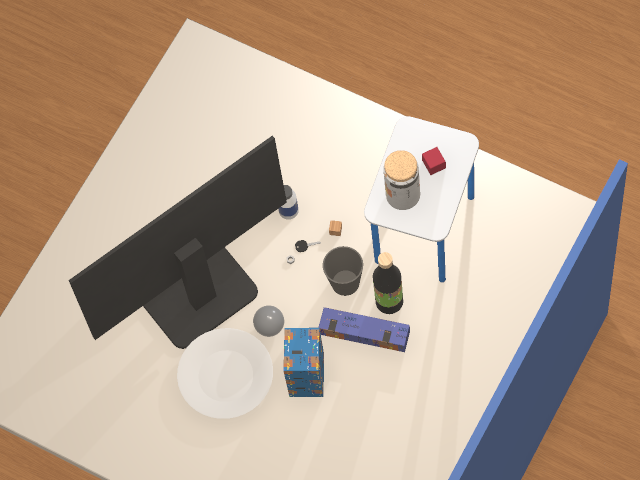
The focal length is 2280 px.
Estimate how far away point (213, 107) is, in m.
5.110
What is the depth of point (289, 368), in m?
4.678
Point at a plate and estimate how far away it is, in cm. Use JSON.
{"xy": [225, 373], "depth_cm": 484.7}
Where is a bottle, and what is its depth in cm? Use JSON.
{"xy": [387, 285], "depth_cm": 474.6}
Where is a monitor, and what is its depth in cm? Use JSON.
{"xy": [186, 256], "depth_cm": 466.0}
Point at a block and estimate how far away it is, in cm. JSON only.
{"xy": [433, 161], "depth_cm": 469.4}
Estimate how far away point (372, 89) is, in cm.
579.8
